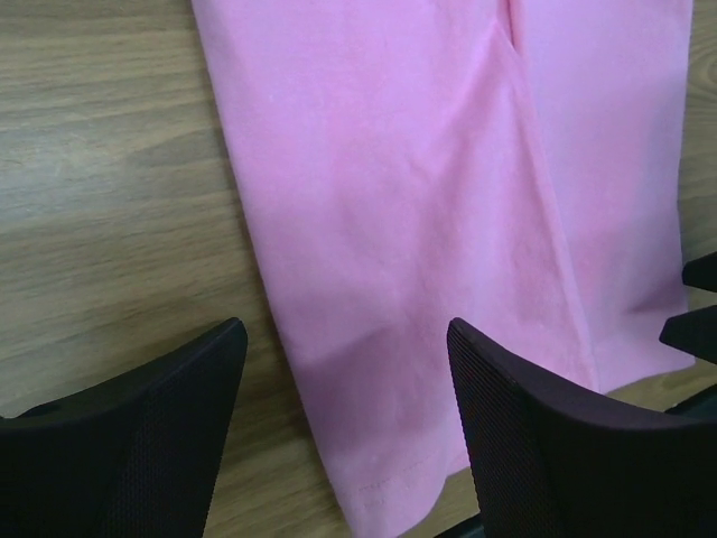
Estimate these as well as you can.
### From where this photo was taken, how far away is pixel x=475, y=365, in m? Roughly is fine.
0.12 meters

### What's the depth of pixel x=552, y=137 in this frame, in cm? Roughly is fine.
20 centimeters

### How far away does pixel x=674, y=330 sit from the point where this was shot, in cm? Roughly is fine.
19 centimeters

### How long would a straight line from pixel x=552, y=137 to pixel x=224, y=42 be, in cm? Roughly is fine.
14 centimeters

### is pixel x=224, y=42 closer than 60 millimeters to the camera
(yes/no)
no

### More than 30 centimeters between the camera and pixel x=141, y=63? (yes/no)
no

